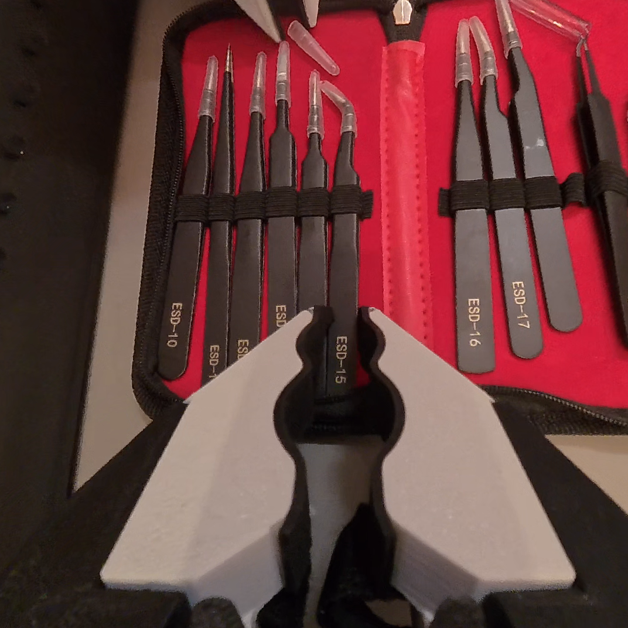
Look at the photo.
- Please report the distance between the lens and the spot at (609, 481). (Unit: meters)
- 0.133 meters
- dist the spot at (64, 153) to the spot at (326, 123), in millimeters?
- 96 millimeters
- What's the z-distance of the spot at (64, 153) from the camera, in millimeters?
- 184 millimeters
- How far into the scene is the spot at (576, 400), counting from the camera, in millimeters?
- 135 millimeters
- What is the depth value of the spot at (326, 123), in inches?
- 7.1 inches
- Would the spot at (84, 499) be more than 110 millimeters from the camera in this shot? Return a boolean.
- False
